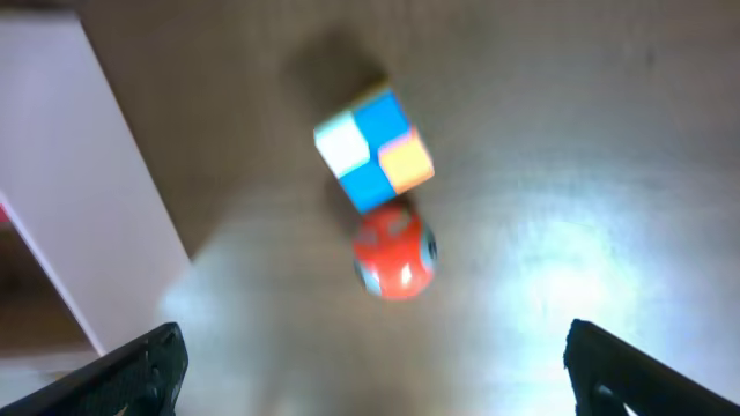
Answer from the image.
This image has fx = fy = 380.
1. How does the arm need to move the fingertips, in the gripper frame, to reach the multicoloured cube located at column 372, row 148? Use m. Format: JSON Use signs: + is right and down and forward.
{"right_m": 0.003, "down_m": -0.015, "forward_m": 0.127}
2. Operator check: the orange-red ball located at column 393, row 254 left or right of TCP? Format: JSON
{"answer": "right"}
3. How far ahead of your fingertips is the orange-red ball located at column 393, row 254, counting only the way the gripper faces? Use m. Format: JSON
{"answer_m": 0.126}
